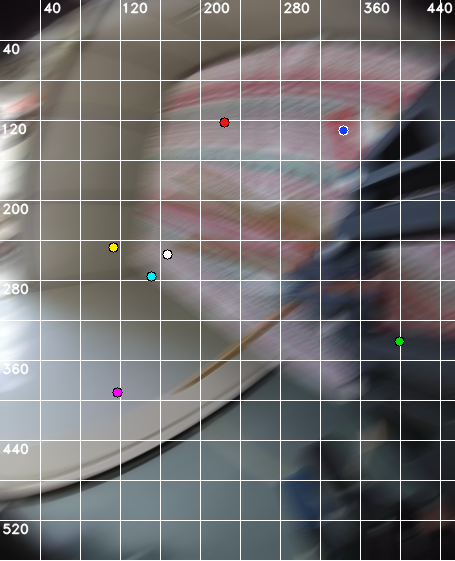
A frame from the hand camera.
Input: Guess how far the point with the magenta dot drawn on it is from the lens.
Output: Roughly 0.412m.
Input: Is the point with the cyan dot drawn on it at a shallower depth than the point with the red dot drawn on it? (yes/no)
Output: No.
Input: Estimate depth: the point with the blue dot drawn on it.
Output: About 0.215m from the camera.
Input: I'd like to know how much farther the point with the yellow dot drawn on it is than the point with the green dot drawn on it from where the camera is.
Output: It's 0.894m deeper.
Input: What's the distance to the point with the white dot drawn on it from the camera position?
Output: Approximately 0.500m.
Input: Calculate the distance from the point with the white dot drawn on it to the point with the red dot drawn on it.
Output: My estimate is 0.332m.
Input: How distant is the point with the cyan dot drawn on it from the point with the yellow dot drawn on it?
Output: 0.282m or so.
